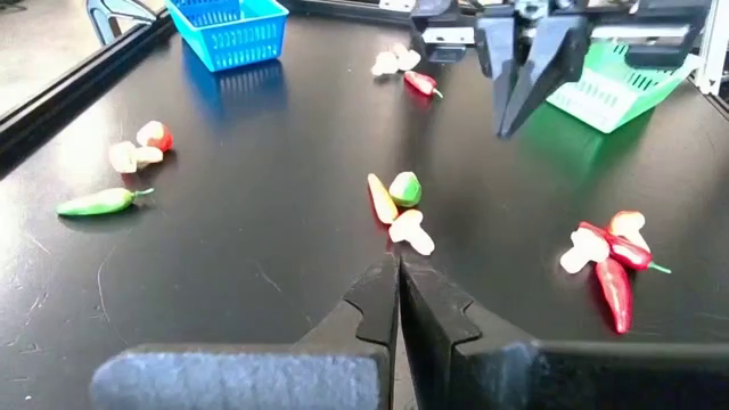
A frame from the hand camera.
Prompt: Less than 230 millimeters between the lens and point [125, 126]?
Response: no

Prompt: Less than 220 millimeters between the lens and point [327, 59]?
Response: no

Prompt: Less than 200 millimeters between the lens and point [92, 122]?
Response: no

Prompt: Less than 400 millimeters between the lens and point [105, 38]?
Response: no

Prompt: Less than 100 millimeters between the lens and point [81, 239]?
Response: no

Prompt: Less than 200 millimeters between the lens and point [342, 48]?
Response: no

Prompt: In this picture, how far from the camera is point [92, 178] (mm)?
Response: approximately 297 millimeters

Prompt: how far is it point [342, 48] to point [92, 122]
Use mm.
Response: approximately 301 millimeters

